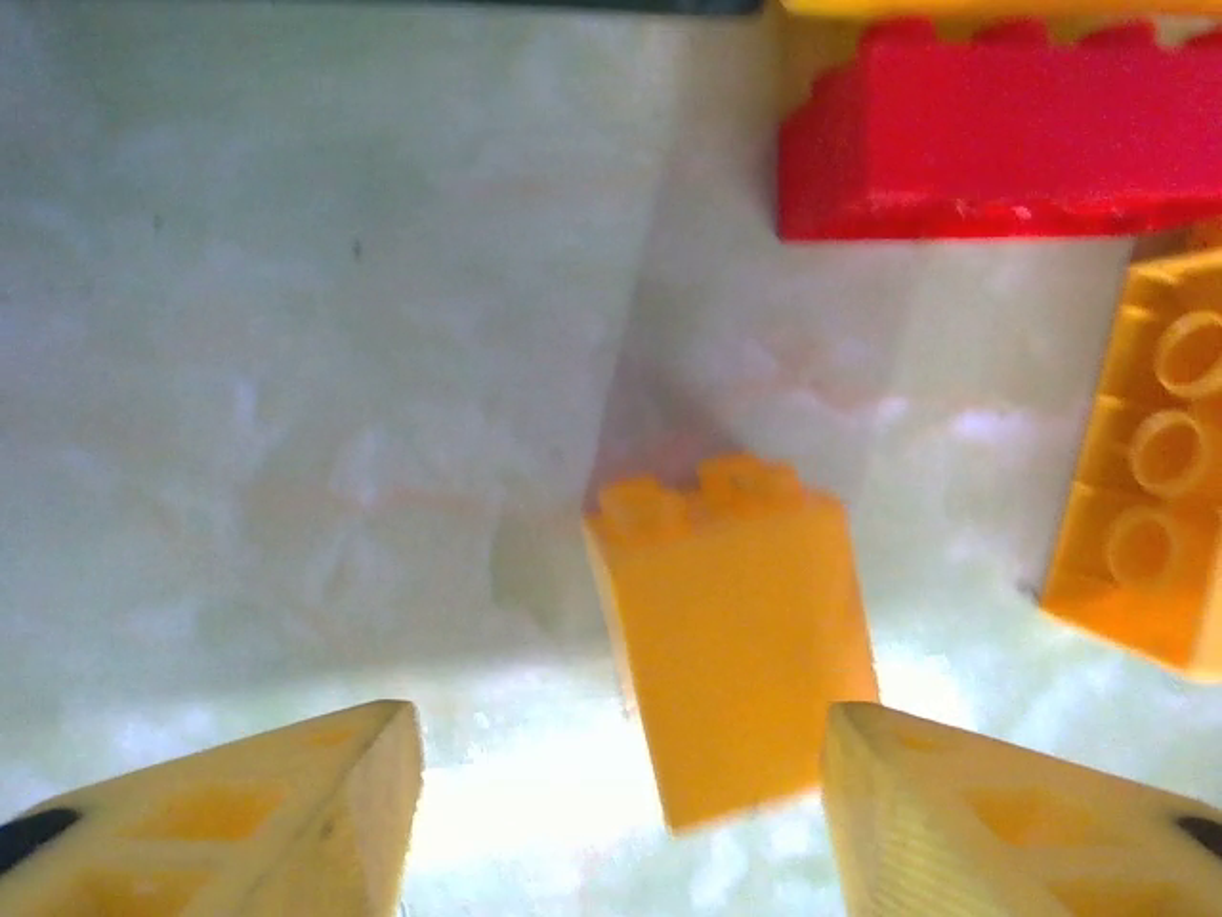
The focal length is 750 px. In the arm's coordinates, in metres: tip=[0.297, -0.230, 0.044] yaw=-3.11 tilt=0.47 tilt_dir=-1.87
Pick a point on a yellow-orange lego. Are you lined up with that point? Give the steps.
Yellow-orange lego: at (728, 581)
Spot straight below the gripper: (591, 626)
Gap right in the image ~ 0.014 m
Gap up in the image ~ 0.014 m
Image right, in the arm's axes = (cos(yaw), sin(yaw)) = (cos(-3.11), sin(-3.11)) = (-1.000, -0.032)
Image up, in the arm's axes = (-sin(yaw), cos(yaw)) = (0.032, -1.000)
Move = gap right * image right + gap up * image up = 0.014 * (-1.000, -0.032) + 0.014 * (0.032, -1.000) = (-0.014, -0.014) m
Target = tip + move = (0.297, -0.230) + (-0.014, -0.014) = (0.283, -0.244) m
Length of the move = sqrt((-0.014)**2 + (-0.014)**2) = 0.01980 m
Lined up (within 0.02 m)? 0.01980 < 0.02, so yes
